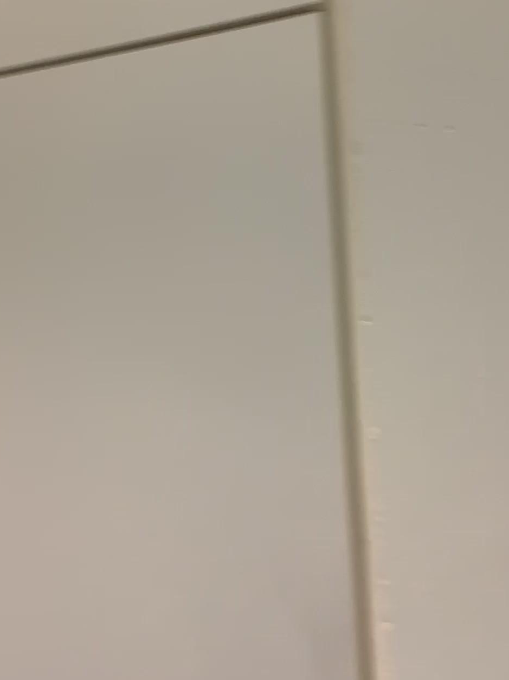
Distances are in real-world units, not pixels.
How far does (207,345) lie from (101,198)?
21 centimetres

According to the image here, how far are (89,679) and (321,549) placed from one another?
0.95 ft

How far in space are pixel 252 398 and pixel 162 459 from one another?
0.12 metres

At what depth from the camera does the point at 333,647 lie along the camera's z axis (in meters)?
0.84

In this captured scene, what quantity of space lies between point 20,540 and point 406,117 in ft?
1.99

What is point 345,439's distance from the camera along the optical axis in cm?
85

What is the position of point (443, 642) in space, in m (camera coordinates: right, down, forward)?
(0.16, 0.25, 0.76)

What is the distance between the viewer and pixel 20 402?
982 mm

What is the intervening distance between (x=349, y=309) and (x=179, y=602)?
1.12 feet

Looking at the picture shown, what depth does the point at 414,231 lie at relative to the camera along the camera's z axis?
79 centimetres

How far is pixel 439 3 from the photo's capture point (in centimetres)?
79

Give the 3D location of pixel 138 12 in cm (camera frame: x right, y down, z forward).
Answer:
(-13, -37, 95)

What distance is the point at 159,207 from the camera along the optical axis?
0.93 meters

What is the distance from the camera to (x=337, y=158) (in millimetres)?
845

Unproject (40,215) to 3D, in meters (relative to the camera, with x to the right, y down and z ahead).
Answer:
(-0.24, -0.14, 0.98)

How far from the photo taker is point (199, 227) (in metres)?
0.91

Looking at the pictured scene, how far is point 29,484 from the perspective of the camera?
97cm

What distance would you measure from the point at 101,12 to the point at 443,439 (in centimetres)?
61
